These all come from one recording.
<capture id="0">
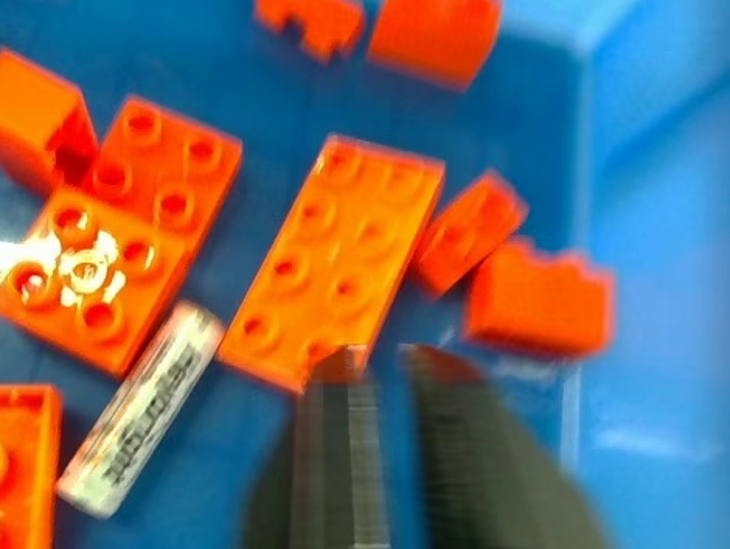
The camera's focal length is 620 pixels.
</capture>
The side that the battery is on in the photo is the left.
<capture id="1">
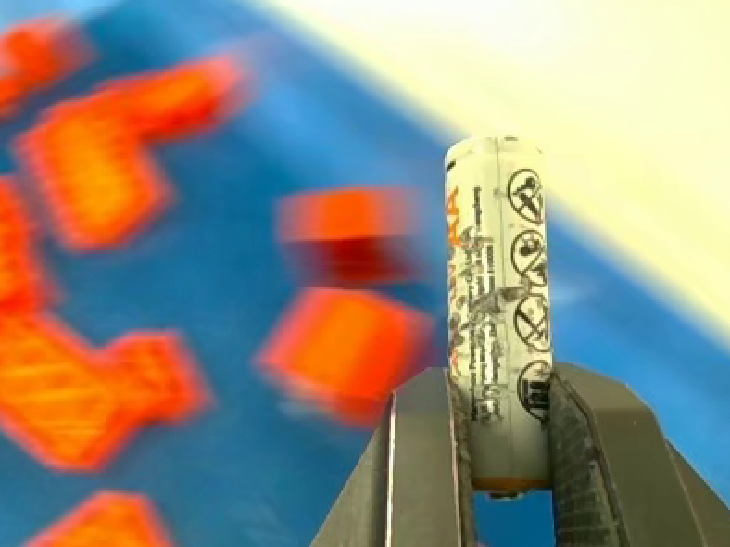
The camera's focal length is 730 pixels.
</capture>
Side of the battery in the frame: right.
